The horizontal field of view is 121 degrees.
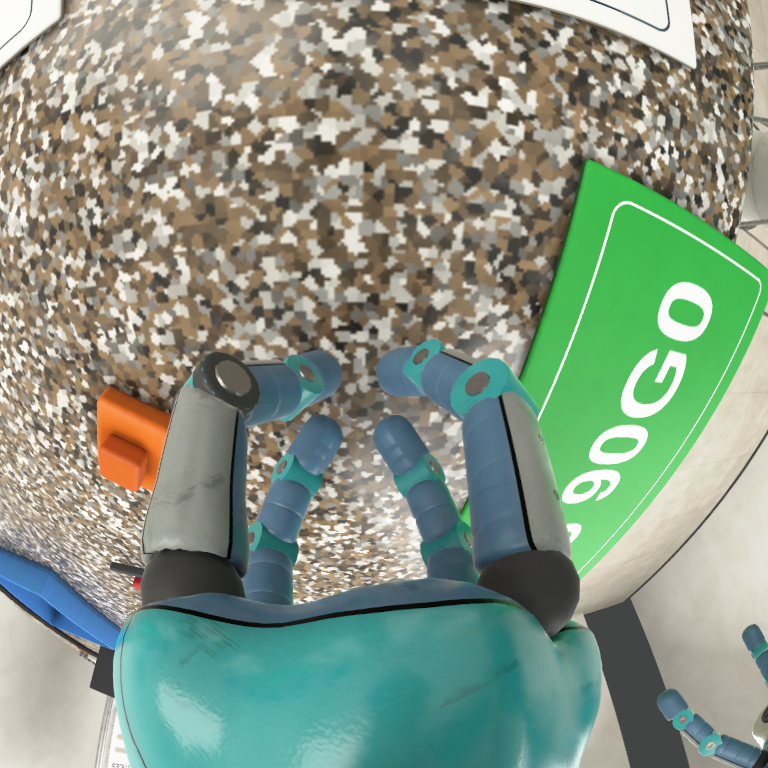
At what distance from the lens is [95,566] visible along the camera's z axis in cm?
23.6

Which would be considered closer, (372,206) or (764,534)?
(372,206)

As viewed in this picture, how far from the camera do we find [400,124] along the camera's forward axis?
9.1cm

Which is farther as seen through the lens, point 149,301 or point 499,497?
point 149,301

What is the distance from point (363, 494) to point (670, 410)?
0.578 feet

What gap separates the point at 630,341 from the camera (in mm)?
133

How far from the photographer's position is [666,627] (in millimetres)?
2050

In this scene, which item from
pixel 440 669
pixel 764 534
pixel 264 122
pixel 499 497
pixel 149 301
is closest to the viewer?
pixel 440 669

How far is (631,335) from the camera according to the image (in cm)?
13.1

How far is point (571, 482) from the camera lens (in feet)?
0.595

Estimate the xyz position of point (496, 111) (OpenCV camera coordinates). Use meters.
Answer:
(0.036, -0.086, 0.089)

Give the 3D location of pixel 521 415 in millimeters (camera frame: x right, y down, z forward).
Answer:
(25, 6, 63)

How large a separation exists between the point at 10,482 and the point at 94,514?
97 mm

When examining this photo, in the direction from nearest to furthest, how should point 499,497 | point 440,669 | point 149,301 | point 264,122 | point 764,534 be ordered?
point 440,669 → point 499,497 → point 264,122 → point 149,301 → point 764,534

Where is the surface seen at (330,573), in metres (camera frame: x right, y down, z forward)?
(-0.037, 0.130, 0.225)

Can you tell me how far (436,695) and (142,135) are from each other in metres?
0.151

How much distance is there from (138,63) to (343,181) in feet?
0.291

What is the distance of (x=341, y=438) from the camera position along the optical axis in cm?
12.9

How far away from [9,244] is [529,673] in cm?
21.1

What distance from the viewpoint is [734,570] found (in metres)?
1.530

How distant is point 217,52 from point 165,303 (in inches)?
3.60

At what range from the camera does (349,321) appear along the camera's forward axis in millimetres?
127
